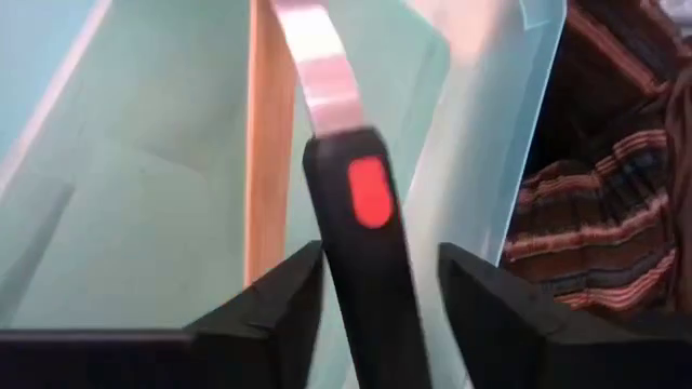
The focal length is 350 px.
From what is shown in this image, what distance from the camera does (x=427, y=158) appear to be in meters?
0.227

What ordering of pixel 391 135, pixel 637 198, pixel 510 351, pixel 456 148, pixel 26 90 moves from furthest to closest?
pixel 637 198
pixel 456 148
pixel 391 135
pixel 26 90
pixel 510 351

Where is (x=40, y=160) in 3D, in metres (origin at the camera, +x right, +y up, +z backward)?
(-0.116, 0.014, -0.130)

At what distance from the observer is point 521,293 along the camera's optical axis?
0.231 ft

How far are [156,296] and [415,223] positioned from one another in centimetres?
14.8

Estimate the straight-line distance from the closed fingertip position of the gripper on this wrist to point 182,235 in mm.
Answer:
96

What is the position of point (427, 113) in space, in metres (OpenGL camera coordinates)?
(0.052, 0.055, -0.228)

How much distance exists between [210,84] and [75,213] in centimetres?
7.7

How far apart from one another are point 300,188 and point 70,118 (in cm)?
10.0

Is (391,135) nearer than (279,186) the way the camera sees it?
No

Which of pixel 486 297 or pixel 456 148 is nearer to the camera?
pixel 486 297

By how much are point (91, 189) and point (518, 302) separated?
0.155 meters

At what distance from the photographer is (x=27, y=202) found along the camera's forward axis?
0.421ft

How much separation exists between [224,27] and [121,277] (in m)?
0.120

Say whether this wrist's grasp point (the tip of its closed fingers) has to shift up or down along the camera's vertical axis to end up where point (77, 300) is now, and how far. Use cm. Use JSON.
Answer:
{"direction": "down", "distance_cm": 2.1}

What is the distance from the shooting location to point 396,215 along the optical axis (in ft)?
0.271

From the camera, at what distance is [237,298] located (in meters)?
0.067

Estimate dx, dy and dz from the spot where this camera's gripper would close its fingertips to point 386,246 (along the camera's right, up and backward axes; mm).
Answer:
(-1, 8, 27)

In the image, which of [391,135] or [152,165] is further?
[391,135]

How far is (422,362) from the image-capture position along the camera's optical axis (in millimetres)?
92

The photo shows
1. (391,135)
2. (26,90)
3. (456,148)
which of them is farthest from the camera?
(456,148)

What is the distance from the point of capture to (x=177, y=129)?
6.07 inches

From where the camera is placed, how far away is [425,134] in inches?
8.94

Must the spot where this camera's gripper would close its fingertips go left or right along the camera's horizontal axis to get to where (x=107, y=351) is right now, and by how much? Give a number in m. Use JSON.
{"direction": "left", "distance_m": 0.034}

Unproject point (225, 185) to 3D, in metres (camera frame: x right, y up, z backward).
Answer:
(-0.058, 0.006, -0.166)

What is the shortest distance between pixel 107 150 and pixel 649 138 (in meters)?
0.576

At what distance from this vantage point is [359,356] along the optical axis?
0.298 feet
